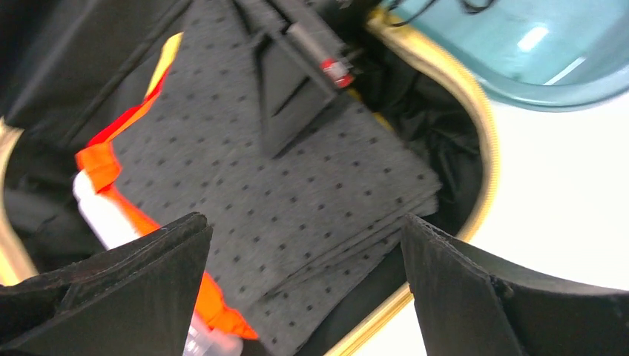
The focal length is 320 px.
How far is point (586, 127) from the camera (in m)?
0.281
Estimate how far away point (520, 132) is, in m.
0.296
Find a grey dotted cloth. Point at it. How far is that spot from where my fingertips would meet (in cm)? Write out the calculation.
Where the fingertips would meet: pixel (301, 218), depth ≈ 14.9 cm
Grey dotted cloth: pixel (304, 209), depth ≈ 24.9 cm
Ahead = object depth - fingertip depth = 24.9 - 14.9 = 10.0 cm
Right of the fingertips ≈ -0.1 cm
Down from the fingertips ≈ 0.4 cm
Distance = √(ahead² + right² + down²) = √(10.0² + (-0.1)² + 0.4²) = 10.0 cm
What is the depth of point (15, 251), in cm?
33.3
